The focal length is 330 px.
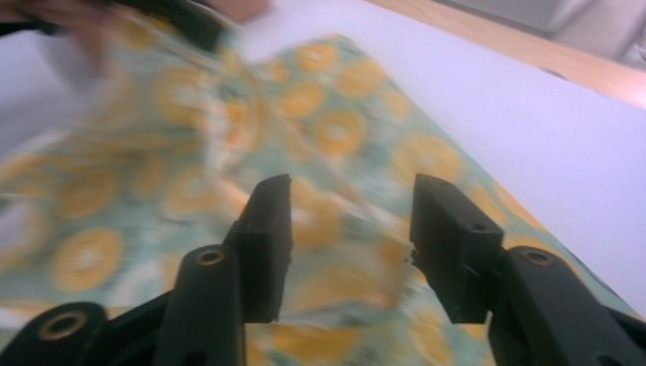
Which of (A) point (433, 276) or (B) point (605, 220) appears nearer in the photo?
(A) point (433, 276)

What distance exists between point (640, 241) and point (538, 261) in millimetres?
222

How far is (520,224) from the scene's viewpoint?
0.688 feet

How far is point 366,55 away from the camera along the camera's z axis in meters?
0.32

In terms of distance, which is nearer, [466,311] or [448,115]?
[466,311]

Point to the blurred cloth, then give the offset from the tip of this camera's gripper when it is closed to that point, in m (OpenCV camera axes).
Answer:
(227, 136), offset (-0.089, -0.049, 0.169)

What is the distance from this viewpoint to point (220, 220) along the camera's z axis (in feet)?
0.77

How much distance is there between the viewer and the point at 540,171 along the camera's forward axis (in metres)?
0.25

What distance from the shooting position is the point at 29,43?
0.42 metres

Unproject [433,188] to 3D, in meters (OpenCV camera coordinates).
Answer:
(0.032, 0.001, 0.095)

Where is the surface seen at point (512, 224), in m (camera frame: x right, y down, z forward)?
(0.122, 0.026, 0.210)

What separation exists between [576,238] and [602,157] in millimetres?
86

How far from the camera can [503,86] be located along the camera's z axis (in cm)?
32.1

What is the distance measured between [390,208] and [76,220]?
0.775ft

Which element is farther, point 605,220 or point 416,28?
point 416,28

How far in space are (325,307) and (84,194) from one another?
0.709 ft

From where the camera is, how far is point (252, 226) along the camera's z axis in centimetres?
7.6

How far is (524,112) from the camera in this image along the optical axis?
0.30m
